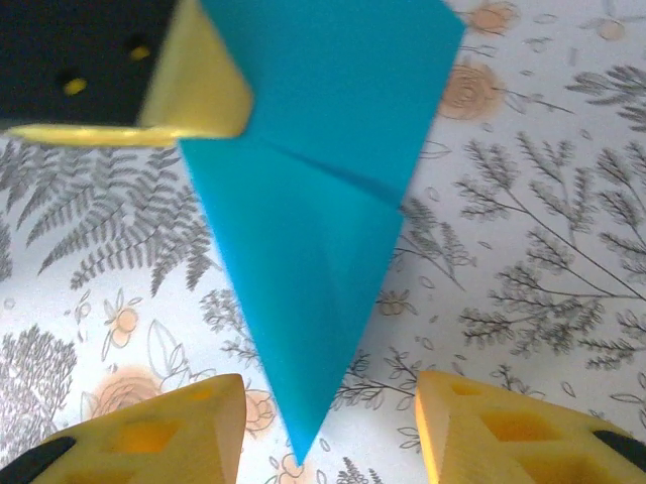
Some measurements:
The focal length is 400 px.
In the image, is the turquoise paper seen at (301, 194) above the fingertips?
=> yes
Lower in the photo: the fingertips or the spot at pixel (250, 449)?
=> the spot at pixel (250, 449)
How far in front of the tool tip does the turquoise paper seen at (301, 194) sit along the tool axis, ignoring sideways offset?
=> about 2.7 in
